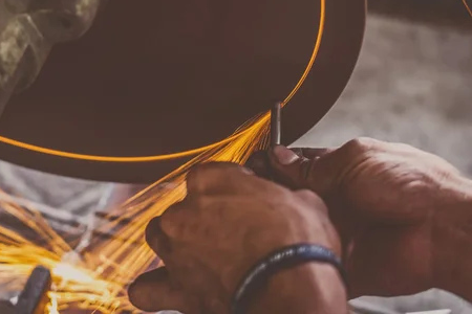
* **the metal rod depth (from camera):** 65.6 cm
